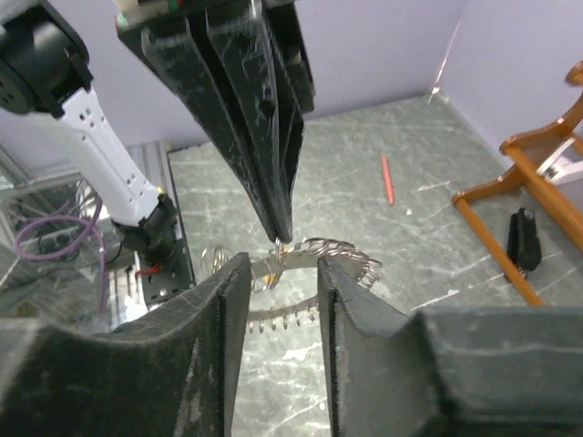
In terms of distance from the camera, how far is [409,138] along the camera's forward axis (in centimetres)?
85.1

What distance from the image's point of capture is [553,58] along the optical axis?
657mm

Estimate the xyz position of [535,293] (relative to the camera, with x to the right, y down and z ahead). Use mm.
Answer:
(420, 138, 629)

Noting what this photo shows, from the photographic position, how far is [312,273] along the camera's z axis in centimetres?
63.8

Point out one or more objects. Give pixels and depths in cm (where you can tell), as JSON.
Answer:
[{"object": "keyring", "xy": [328, 250]}, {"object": "red pen", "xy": [387, 177], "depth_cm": 77.4}]

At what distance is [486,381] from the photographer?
3.0 cm

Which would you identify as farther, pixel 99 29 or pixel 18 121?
pixel 18 121

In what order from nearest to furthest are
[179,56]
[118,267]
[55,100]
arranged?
[179,56]
[55,100]
[118,267]

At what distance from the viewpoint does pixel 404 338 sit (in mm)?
42

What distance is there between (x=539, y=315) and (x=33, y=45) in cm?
44.7

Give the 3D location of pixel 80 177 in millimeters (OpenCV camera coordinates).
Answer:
(-467, -81, 762)

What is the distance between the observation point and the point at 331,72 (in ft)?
2.75

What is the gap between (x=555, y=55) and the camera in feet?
2.13

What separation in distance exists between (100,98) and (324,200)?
491 millimetres

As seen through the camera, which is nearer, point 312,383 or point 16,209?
point 312,383

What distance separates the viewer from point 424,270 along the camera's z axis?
0.65 m

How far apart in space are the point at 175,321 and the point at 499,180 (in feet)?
2.54

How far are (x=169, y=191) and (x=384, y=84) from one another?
59.8cm
